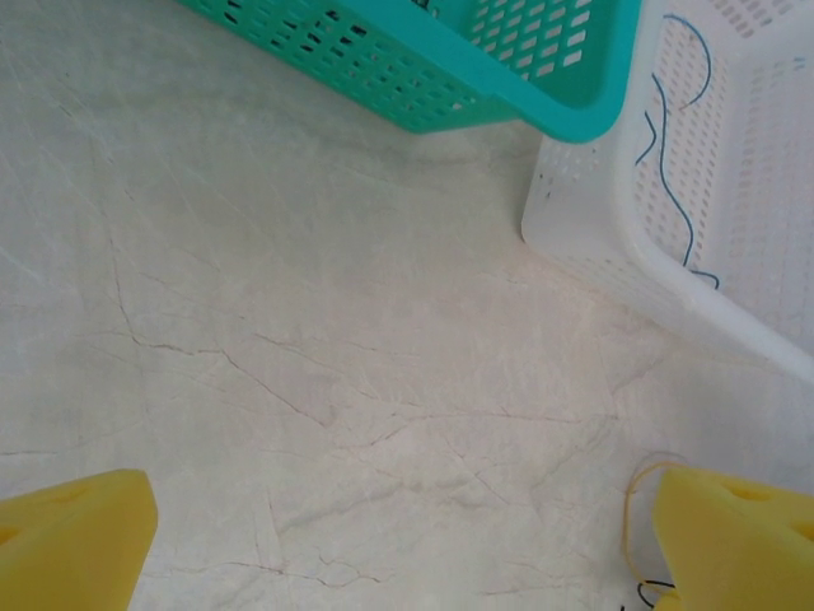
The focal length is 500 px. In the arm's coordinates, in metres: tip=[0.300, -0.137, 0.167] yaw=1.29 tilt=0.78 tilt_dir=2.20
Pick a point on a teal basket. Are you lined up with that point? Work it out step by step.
Teal basket: at (430, 64)
Spot straight below the gripper: (227, 427)
Gap right in the picture ≈ 0.036 m
Gap up in the picture ≈ 0.122 m
Picture right, in the arm's axes = (cos(yaw), sin(yaw)) = (cos(1.29), sin(1.29)) = (0.277, 0.961)
Picture up, in the arm's axes = (-sin(yaw), cos(yaw)) = (-0.961, 0.277)
Move = gap right × picture right + gap up × picture up = 0.036 × (0.277, 0.961) + 0.122 × (-0.961, 0.277) = (-0.107, 0.068) m
New position = tip + move = (0.300, -0.137) + (-0.107, 0.068) = (0.193, -0.069) m
Distance to move = √((-0.107)² + 0.068²) = 0.127 m
Lined up (within 0.02 m)? 0.127 ≥ 0.02, so no
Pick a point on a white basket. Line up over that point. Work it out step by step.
White basket: at (603, 217)
Spot straight below the gripper: (227, 427)
Gap right in the picture ≈ 0.130 m
Gap up in the picture ≈ 0.088 m
Picture right, in the arm's axes = (cos(yaw), sin(yaw)) = (cos(1.29), sin(1.29)) = (0.277, 0.961)
Picture up, in the arm's axes = (-sin(yaw), cos(yaw)) = (-0.961, 0.277)
Move = gap right × picture right + gap up × picture up = 0.130 × (0.277, 0.961) + 0.088 × (-0.961, 0.277) = (-0.049, 0.149) m
New position = tip + move = (0.300, -0.137) + (-0.049, 0.149) = (0.251, 0.012) m
Distance to move = √((-0.049)² + 0.149²) = 0.157 m
Already lined up (within 0.02 m)? 0.157 ≥ 0.02, so no
